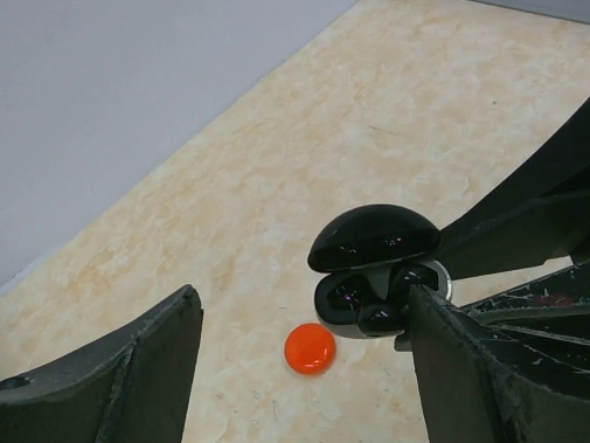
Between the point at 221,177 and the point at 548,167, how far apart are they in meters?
0.524

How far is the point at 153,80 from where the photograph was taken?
637 millimetres

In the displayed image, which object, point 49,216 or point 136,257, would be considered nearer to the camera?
point 136,257

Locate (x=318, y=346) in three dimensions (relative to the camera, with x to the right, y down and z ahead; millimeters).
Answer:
(22, 115, 417)

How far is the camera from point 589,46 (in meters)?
0.553

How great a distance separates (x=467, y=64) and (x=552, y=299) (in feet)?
1.805

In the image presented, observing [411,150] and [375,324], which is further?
[411,150]

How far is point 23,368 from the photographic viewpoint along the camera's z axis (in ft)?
1.780

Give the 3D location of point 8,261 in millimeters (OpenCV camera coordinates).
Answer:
(-395, 55, 630)

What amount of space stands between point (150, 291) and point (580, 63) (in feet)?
1.910

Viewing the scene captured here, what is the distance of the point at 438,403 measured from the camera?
112mm

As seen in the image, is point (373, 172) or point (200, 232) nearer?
point (373, 172)

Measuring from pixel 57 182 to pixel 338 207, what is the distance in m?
0.384

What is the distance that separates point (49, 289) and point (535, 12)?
792 mm

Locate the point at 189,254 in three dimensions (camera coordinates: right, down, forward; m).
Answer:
(-0.130, 0.041, 0.565)

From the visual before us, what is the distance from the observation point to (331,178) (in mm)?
563

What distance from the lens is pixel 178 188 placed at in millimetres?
647

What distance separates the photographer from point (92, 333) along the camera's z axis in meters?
0.539

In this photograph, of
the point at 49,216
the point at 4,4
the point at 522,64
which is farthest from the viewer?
the point at 49,216

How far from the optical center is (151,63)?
62.4 cm

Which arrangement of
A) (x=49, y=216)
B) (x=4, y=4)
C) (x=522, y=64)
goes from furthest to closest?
(x=49, y=216) → (x=522, y=64) → (x=4, y=4)

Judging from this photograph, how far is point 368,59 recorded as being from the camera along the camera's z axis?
68.2 centimetres

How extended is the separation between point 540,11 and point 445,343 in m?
0.730
